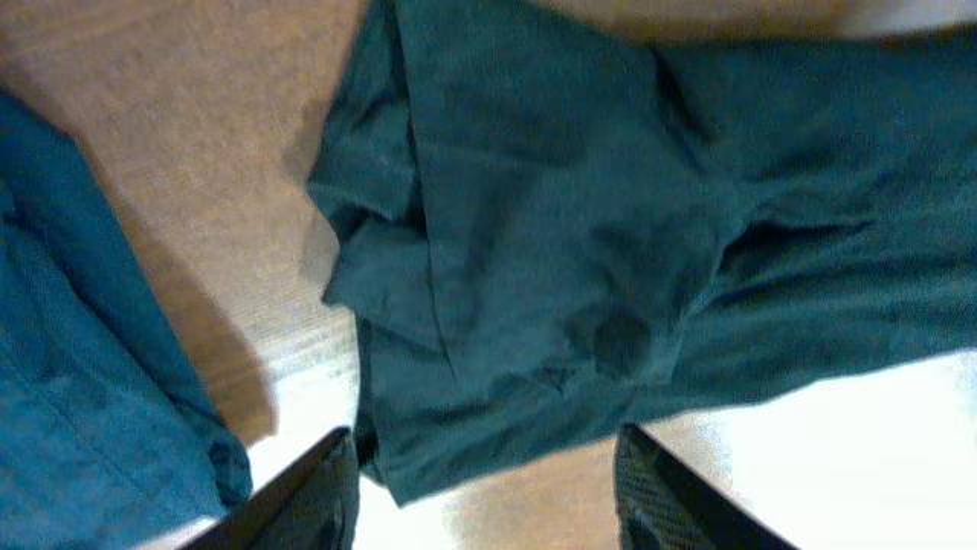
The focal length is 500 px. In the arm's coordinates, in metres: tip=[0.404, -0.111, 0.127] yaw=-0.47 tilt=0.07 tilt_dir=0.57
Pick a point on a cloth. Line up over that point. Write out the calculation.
Cloth: pixel (657, 231)
Going straight down, the gripper lands at: (477, 240)
Error right in the image ≈ 0.078 m
Error up in the image ≈ 0.004 m
Image right, in the arm's axes = (cos(yaw), sin(yaw)) = (cos(-0.47), sin(-0.47)) = (0.892, -0.453)
Image up, in the arm's axes = (-sin(yaw), cos(yaw)) = (0.453, 0.892)
Move = error right * image right + error up * image up = 0.078 * (0.892, -0.453) + 0.004 * (0.453, 0.892) = (0.071, -0.032) m
New position = tip + move = (0.404, -0.111) + (0.071, -0.032) = (0.475, -0.143) m
Length of the move = sqrt(0.071^2 + (-0.032)^2) = 0.078 m
Lined up already (within 0.02 m)? 0.078 >= 0.02, so no
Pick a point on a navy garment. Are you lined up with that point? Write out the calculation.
Navy garment: pixel (124, 459)
Going straight down, the gripper lands at: (477, 240)
Error right in the image ≈ -0.154 m
Error up in the image ≈ -0.090 m
Image right, in the arm's axes = (cos(yaw), sin(yaw)) = (cos(-0.47), sin(-0.47)) = (0.892, -0.453)
Image up, in the arm's axes = (-sin(yaw), cos(yaw)) = (0.453, 0.892)
Move = error right * image right + error up * image up = -0.154 * (0.892, -0.453) + (-0.090) * (0.453, 0.892) = (-0.178, -0.011) m
New position = tip + move = (0.404, -0.111) + (-0.178, -0.011) = (0.226, -0.122) m
Length of the move = sqrt((-0.178)^2 + (-0.011)^2) = 0.178 m
Lined up (within 0.02 m)? 0.178 >= 0.02, so no
